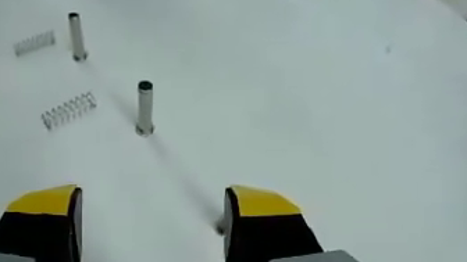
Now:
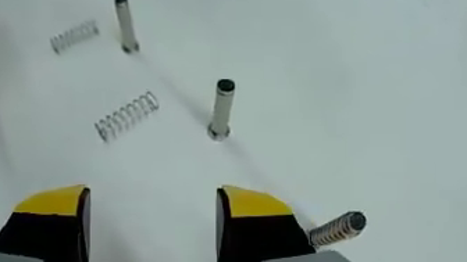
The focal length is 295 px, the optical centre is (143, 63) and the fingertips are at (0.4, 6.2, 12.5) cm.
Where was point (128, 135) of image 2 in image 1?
[69, 127]
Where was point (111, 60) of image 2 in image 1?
[63, 66]
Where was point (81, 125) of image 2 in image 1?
[30, 116]
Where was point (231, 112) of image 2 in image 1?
[152, 111]
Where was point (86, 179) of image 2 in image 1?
[32, 161]
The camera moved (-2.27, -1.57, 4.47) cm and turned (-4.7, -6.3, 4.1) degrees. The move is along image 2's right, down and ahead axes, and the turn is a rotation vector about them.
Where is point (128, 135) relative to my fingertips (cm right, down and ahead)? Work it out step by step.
In image 1: (69, 127)
Lens distortion: small
Corrected for the turn = (69, 127) rotated by (4.7, 6.3, -4.1) degrees = (107, 105)
Shift in y = 105 - 135 = -30 px
Pixels from centre = 105 - 63 = 42 px
Depth = (focal length * move down - pixels from centre * move ahead) / shift = (295 * (-1.57) - 42 * 4.47) / (-30) = (-463.15 - 187.74) / (-30) = -650.89 / (-30) = 21.7 cm
Right of the camera: about -1.1 cm
Down from the camera: about 5.5 cm
From the fingertips = (right, down, depth) - fingertips = (-1.1, 5.5, 21.7) - (0.4, 6.2, 12.5) = (-1.5, -0.7, 9.2) cm
Between the fingers? no
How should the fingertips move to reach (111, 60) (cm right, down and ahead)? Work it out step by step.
In image 1: (63, 66)
Lens distortion: too large to triangulate
Depth: about 28.1 cm
Right of the camera = (x - centre x) * depth / focal length = (111 - 143) * 28.1 / 295 = -3.0 cm
Down from the camera = (y - centre y) * depth / focal length = (60 - 63) * 28.1 / 295 = -0.3 cm
From the fingertips = (right, down, depth) - fingertips = (-3.0, -0.3, 28.1) - (0.4, 6.2, 12.5) = (-3.4, -6.5, 15.6) cm
Between the fingers? no
